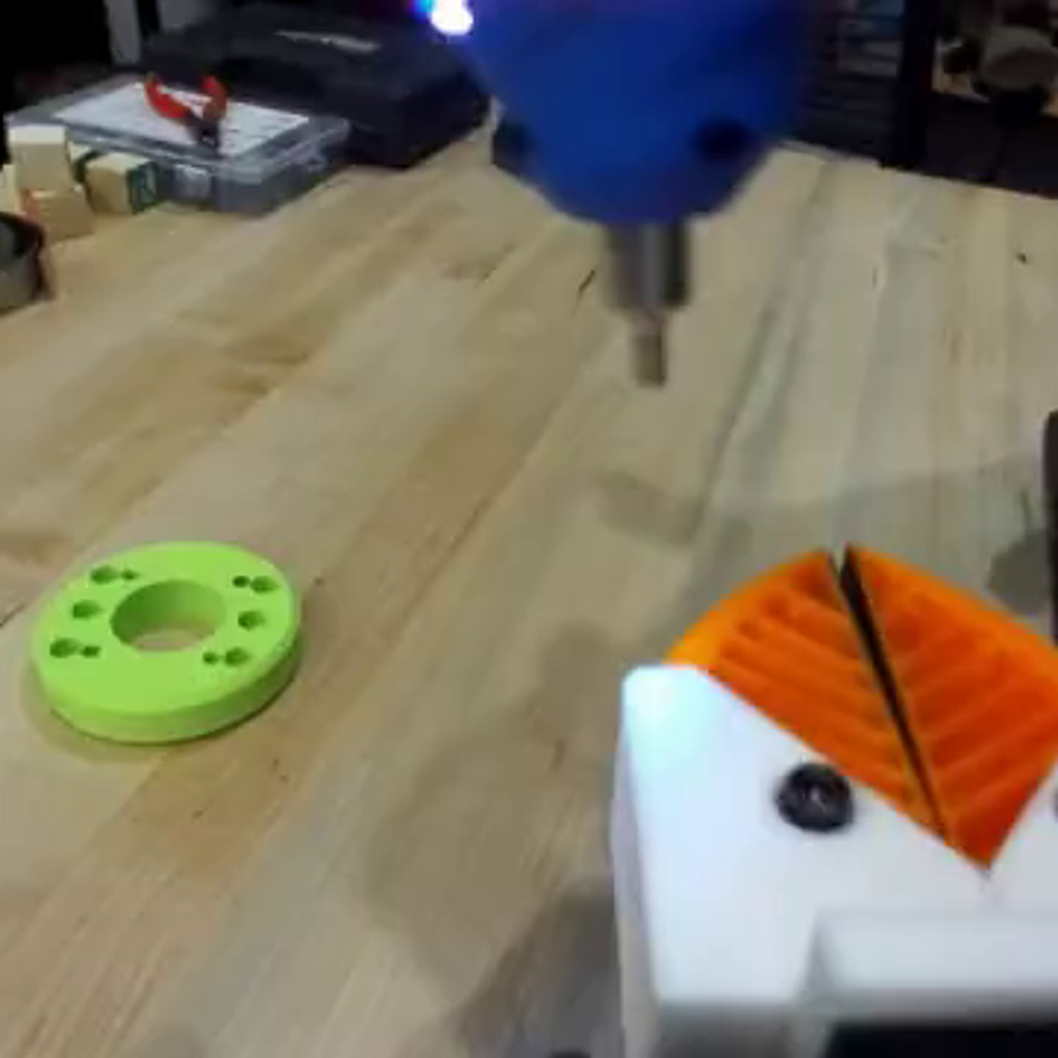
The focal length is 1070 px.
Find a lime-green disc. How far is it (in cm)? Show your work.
Position in the image: (163, 645)
Opposite edges: (33, 642), (298, 642)
Apparent span = 298 − 33 = 265 px
True span ≈ 8.6 cm
Distance = focal length × true span ÷ apparent span = 1070 × 8.6 ÷ 265 = 34.7 cm
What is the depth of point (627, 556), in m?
0.45
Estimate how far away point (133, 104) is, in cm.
75.2
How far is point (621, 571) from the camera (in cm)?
44.6
